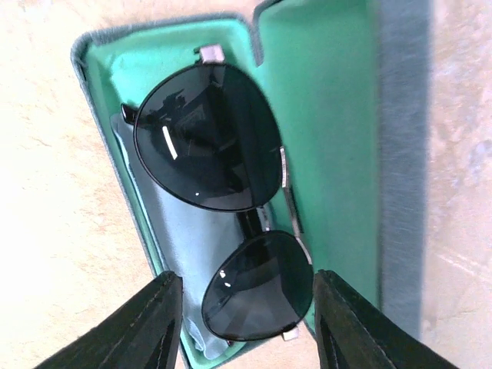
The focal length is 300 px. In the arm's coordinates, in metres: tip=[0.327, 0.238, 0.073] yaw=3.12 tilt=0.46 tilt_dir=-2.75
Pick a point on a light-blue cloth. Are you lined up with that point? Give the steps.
Light-blue cloth: pixel (197, 238)
Spot straight below the gripper: (199, 221)
Gap right in the picture ≈ -0.002 m
Gap up in the picture ≈ -0.009 m
Picture right, in the arm's axes = (cos(yaw), sin(yaw)) = (cos(3.12), sin(3.12)) = (-1.000, 0.022)
Picture up, in the arm's axes = (-sin(yaw), cos(yaw)) = (-0.022, -1.000)
Move = gap right · picture right + gap up · picture up = -0.002 · (-1.000, 0.022) + (-0.009) · (-0.022, -1.000) = (0.002, 0.009) m
Target = tip + move = (0.327, 0.238) + (0.002, 0.009) = (0.329, 0.247) m
Distance to move = √(0.002² + 0.009²) = 0.009 m
Lined up (within 0.02 m)? 0.009 < 0.02, so yes
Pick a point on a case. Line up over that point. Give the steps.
Case: pixel (118, 64)
Spot straight below the gripper: (199, 221)
Gap right in the picture ≈ -0.029 m
Gap up in the picture ≈ 0.070 m
Picture right, in the arm's axes = (cos(yaw), sin(yaw)) = (cos(3.12), sin(3.12)) = (-1.000, 0.022)
Picture up, in the arm's axes = (-sin(yaw), cos(yaw)) = (-0.022, -1.000)
Move = gap right · picture right + gap up · picture up = -0.029 · (-1.000, 0.022) + 0.070 · (-0.022, -1.000) = (0.027, -0.071) m
Target = tip + move = (0.327, 0.238) + (0.027, -0.071) = (0.354, 0.167) m
Distance to move = √(0.027² + (-0.071)²) = 0.076 m
Lined up before the move (within 0.02 m)? 0.076 ≥ 0.02, so no
